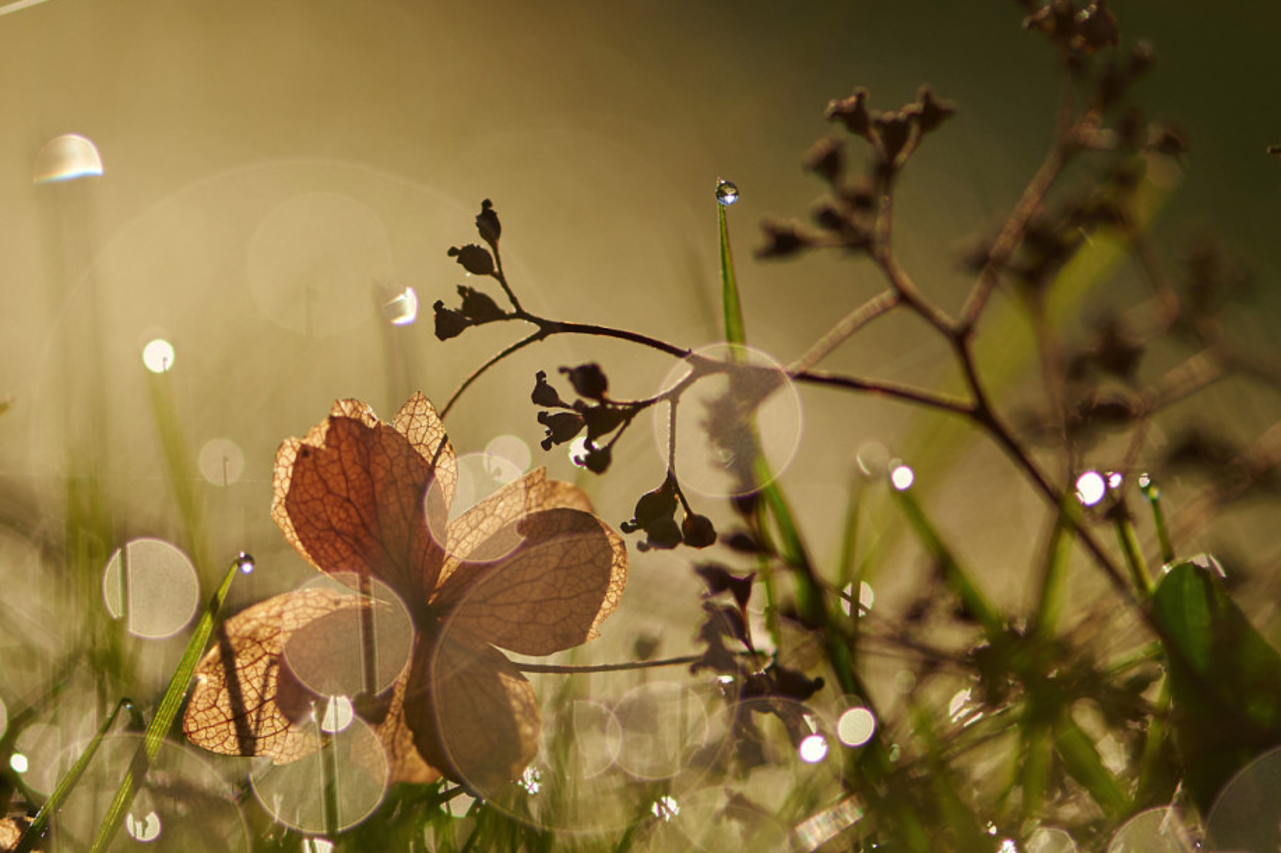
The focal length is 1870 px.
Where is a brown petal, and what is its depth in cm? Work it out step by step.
Pixel: (358, 501)
Edge pixels: (309, 432), (423, 594)
Size in pixels = √((423 − 309)² + (594 − 432)²) = 198 px
Physical size ≈ 1.2 cm
Distance from the camera = focal length × physical size / size in pixels = 1870 × 1.2 / 198 = 11.3 cm
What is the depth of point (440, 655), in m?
0.11
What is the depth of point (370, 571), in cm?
11.3
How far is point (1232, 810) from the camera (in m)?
0.09
